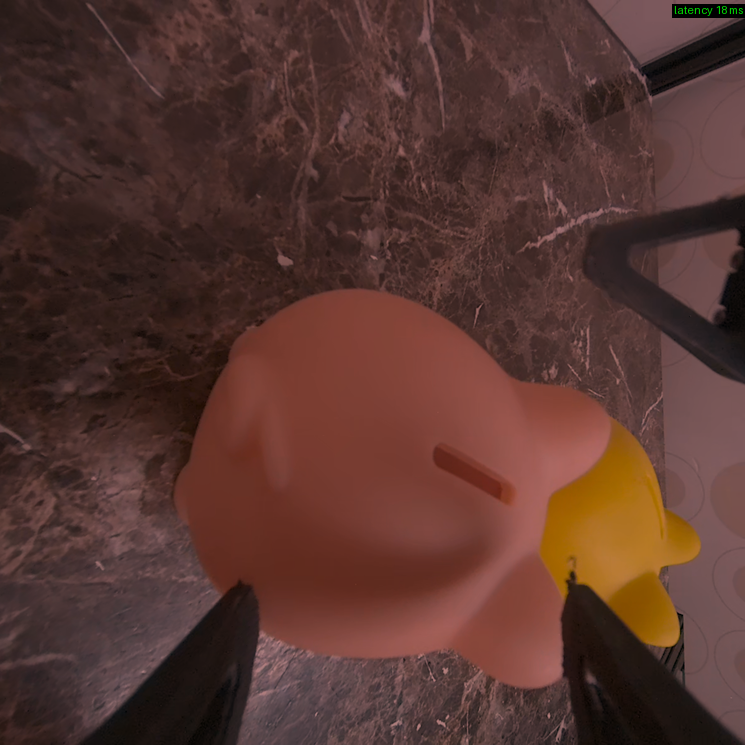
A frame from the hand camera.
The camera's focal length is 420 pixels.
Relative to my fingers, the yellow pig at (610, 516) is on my right.
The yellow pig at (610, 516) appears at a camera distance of 0.187 m.
